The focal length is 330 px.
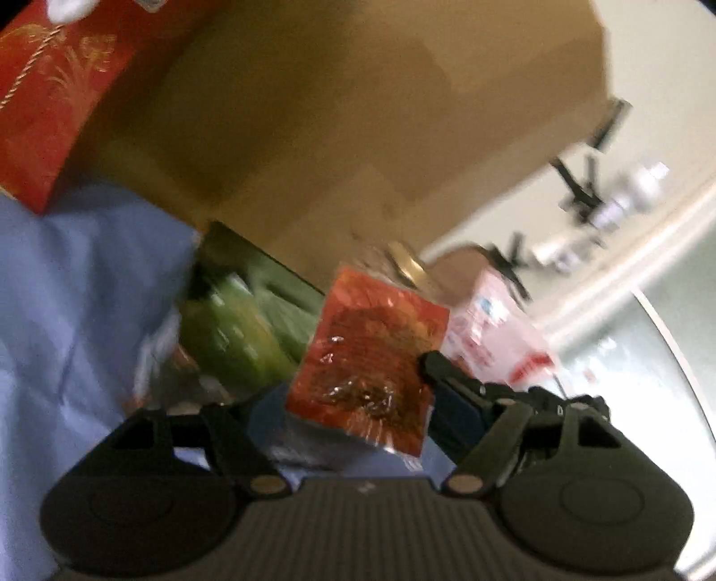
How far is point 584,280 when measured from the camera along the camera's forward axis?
67.2cm

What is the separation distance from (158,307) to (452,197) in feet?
1.177

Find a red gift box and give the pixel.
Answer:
[49,90]

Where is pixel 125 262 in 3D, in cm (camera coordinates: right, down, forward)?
(-18.6, -3.5, 20.8)

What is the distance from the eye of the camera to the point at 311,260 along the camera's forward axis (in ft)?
1.442

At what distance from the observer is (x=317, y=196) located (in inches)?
14.39

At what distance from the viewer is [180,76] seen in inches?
8.39

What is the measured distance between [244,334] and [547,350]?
520 millimetres

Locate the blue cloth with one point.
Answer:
(67, 291)

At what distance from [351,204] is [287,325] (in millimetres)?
211

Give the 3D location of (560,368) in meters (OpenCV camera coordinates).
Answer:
(0.440, 0.141, 0.660)

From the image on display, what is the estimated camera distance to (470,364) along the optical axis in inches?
20.56

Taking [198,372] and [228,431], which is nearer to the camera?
[228,431]

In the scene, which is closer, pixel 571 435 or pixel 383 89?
pixel 571 435

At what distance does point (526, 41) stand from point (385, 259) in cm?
32.0

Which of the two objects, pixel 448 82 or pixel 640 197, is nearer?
pixel 448 82

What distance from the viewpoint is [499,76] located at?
27.8 cm

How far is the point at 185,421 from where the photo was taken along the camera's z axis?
0.264ft

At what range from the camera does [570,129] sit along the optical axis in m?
0.345

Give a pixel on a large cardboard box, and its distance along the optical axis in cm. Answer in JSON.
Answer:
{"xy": [358, 112], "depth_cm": 29.5}
